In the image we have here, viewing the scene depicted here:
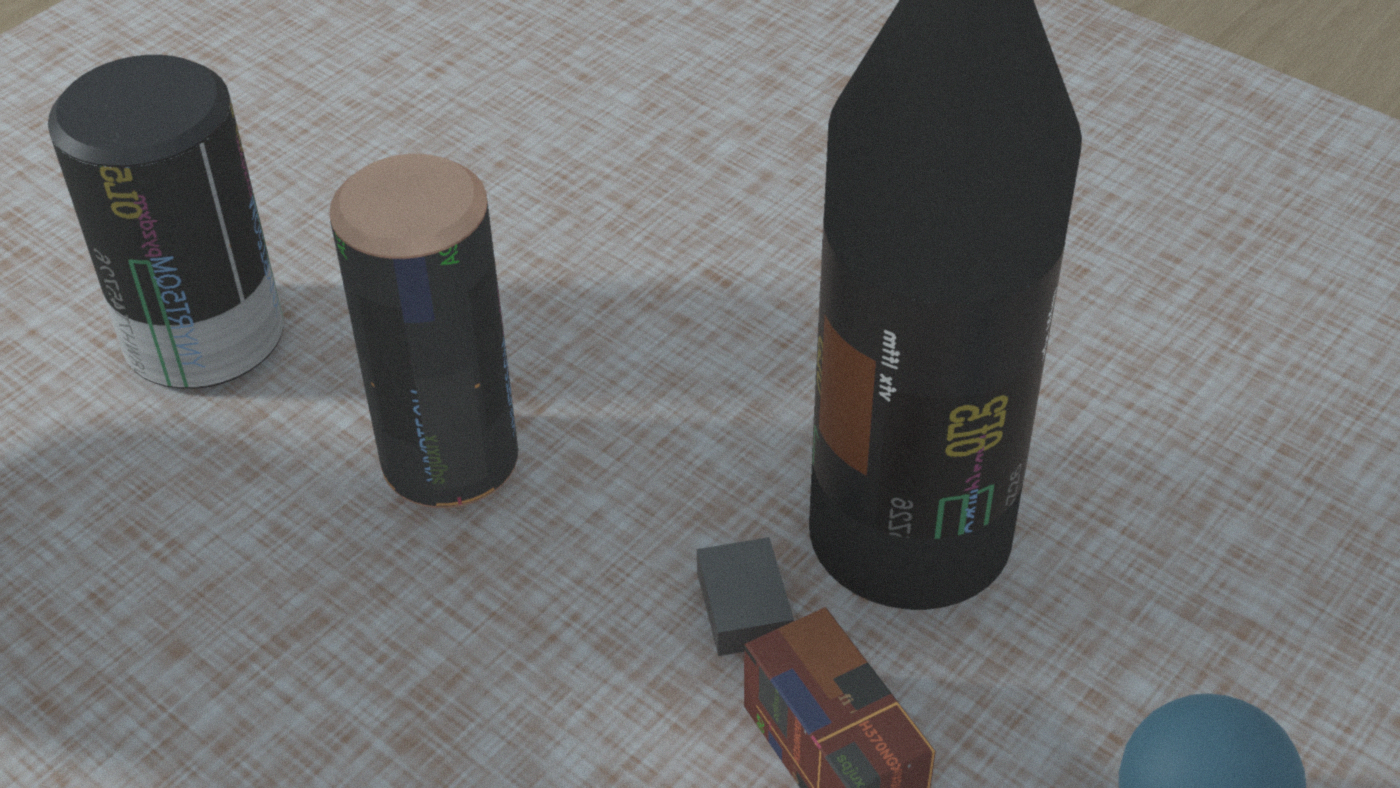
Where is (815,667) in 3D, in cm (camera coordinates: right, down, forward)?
(3.8, 8.9, 59.0)

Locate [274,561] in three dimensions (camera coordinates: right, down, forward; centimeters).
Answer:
(-15.8, 6.2, 67.2)

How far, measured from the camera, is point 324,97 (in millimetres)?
872

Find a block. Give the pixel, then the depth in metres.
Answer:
(742, 592), 0.642 metres

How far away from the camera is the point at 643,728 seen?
0.62 m

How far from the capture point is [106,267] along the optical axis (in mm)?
691

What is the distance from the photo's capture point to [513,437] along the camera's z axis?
0.69 meters

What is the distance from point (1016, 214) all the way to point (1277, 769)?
0.607 ft

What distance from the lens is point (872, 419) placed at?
59.1 centimetres

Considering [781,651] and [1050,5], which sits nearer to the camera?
[781,651]

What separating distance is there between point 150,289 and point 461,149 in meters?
0.20

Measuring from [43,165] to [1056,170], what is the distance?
51.4 centimetres

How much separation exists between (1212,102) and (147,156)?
0.49m

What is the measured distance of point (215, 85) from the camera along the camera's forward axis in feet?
2.21

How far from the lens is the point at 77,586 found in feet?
2.18

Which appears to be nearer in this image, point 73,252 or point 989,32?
point 989,32

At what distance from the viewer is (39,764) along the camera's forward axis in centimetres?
61.2

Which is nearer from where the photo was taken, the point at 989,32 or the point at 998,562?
the point at 989,32
